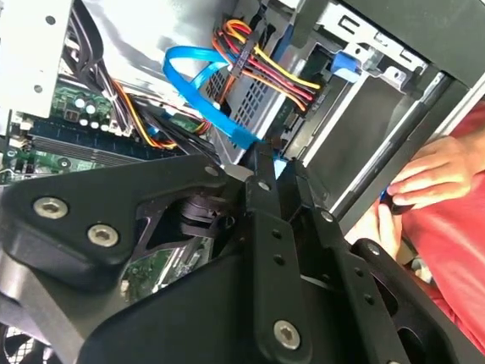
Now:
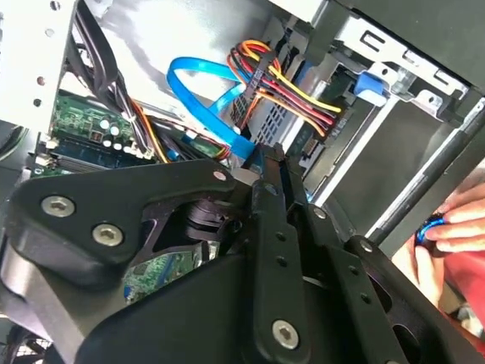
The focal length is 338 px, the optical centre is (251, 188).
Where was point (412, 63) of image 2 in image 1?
[381, 43]
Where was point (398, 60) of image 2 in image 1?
[370, 41]
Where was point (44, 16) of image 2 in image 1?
[44, 3]
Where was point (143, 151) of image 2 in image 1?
[123, 129]
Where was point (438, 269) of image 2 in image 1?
[397, 225]
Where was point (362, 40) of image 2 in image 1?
[340, 24]
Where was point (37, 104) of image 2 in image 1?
[38, 90]
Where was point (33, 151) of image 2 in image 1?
[4, 133]
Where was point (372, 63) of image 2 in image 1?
[346, 43]
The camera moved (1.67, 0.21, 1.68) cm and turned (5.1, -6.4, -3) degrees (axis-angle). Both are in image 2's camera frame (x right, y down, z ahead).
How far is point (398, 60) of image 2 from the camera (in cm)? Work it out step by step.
In image 1: (370, 41)
Lens distortion: small
Corrected for the turn = (370, 41) rotated by (-5.1, 6.4, 3) degrees = (416, 77)
Disparity in x = 416 - 398 = 18 px
Pixels from centre = 416 - 251 = 165 px
Depth = (focal length * move right - pixels from centre * move ahead) / disparity = (338 * 1.67 - 165 * 1.68) / 18 = (564.46 - 277.2) / 18 = 287.26 / 18 = 16.0 cm
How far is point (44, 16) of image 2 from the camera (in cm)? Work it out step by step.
In image 1: (44, 3)
Lens distortion: small
Corrected for the turn = (44, 3) rotated by (-5.1, 6.4, 3) degrees = (108, 41)
Disparity in x = 108 - 44 = 64 px
Pixels from centre = 108 - 251 = -143 px
Depth = (focal length * move right - pixels from centre * move ahead) / disparity = (338 * 1.67 - (-143) * 1.68) / 64 = (564.46 - (-240.24)) / 64 = 804.7 / 64 = 12.6 cm
